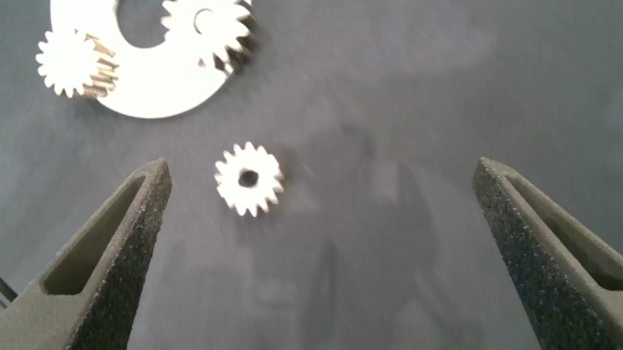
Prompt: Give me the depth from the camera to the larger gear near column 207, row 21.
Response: About 238 millimeters.

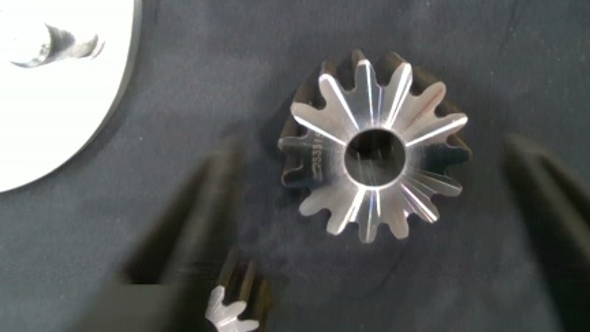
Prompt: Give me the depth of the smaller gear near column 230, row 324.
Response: About 144 millimeters.

